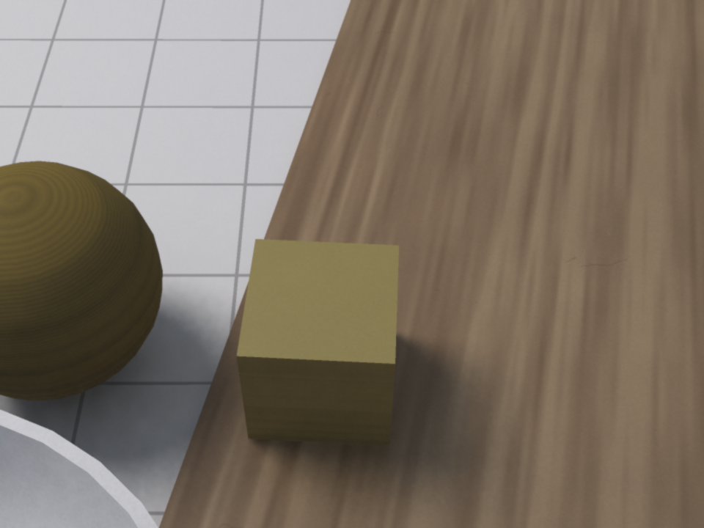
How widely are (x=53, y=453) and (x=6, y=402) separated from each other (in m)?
0.061

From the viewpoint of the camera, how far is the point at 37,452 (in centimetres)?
19.5

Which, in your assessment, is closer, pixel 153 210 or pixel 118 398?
pixel 118 398

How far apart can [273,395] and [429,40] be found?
0.166 meters

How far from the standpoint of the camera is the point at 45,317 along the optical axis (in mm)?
210

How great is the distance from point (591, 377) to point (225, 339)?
0.312 ft

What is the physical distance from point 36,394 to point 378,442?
0.262ft

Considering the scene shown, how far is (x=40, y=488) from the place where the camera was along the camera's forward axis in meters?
0.199

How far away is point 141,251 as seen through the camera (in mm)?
226

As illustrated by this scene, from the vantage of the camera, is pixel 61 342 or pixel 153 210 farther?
pixel 153 210

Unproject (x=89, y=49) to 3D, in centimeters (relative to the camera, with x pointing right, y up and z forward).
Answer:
(-9.1, 7.4, 34.1)

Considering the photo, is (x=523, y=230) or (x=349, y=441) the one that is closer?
(x=349, y=441)

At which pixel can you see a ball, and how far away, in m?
(70, 280), 0.211 m

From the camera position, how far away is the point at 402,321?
26.1cm

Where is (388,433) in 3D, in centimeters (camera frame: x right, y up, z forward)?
(0.9, -4.0, 23.3)

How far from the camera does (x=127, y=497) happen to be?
185mm

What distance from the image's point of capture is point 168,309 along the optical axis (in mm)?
267

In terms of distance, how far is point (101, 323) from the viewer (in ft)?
0.712
